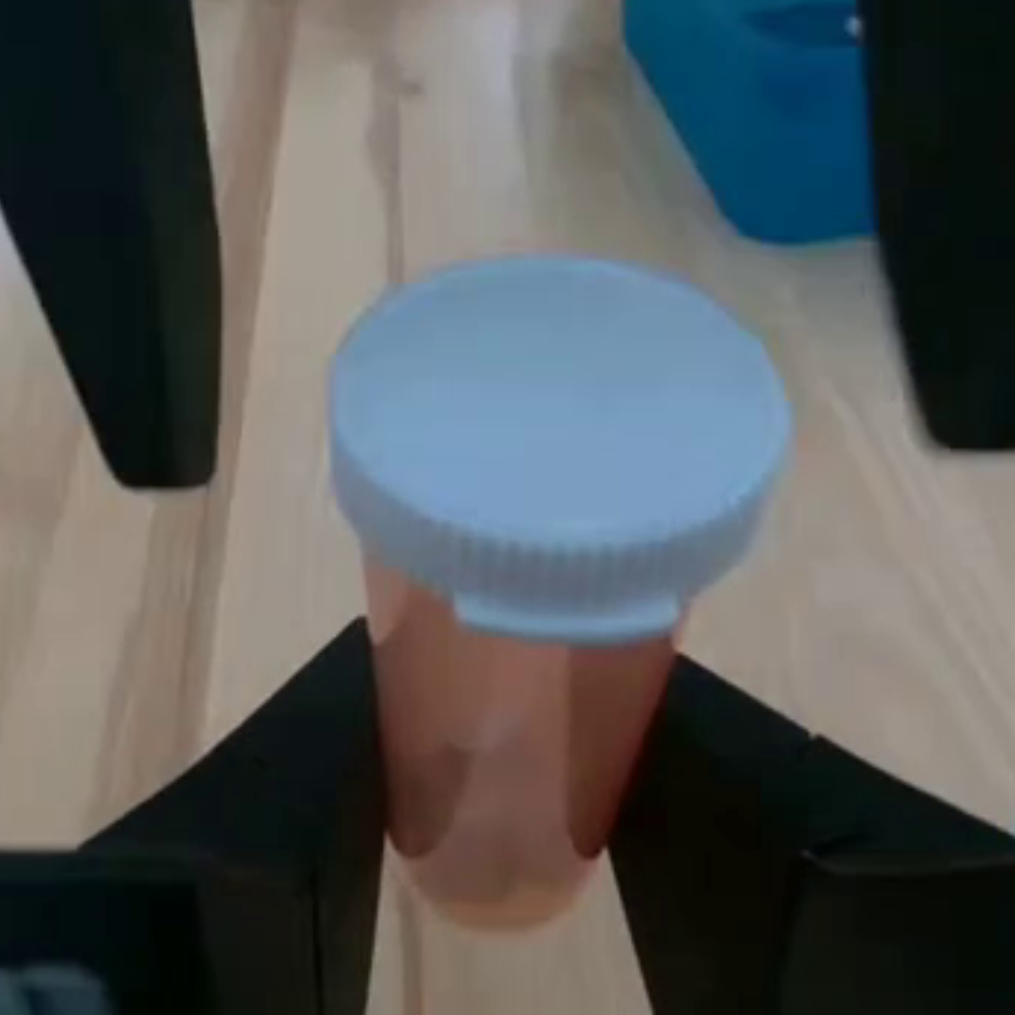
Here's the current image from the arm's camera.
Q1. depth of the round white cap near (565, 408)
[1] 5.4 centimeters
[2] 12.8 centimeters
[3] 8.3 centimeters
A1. 1

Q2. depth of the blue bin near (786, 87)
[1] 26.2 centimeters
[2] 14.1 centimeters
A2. 1

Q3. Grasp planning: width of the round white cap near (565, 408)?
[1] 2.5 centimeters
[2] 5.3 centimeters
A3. 1

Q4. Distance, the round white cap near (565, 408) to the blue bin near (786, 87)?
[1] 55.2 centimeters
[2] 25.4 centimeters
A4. 2

